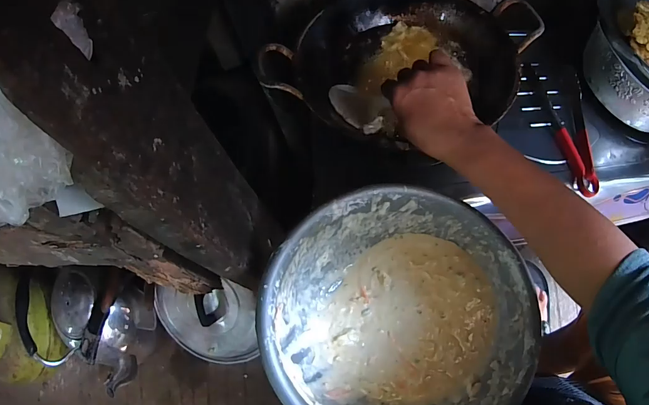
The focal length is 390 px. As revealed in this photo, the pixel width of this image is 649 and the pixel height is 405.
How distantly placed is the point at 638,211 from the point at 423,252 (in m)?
0.42

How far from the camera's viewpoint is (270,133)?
0.67 m

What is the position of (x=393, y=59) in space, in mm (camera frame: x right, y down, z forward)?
(96, -204, 521)

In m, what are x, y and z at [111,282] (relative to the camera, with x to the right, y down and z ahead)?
(-0.318, 0.119, 0.506)

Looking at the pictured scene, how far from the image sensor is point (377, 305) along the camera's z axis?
1.196 ft

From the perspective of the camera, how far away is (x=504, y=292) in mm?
336

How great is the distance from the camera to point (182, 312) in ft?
1.99

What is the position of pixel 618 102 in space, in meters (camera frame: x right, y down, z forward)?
(0.430, -0.149, 0.436)

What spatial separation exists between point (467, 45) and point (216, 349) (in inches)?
24.87

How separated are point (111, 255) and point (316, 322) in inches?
7.75

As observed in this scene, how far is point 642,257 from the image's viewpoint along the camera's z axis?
0.690ft

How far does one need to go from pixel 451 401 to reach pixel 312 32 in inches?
18.27

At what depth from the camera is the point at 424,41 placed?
0.53 metres

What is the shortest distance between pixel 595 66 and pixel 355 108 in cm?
37.9

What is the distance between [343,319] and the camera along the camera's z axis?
1.173 feet

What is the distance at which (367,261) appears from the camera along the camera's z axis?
1.257ft

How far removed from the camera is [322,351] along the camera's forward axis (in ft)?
1.11

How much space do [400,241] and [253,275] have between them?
0.15 meters
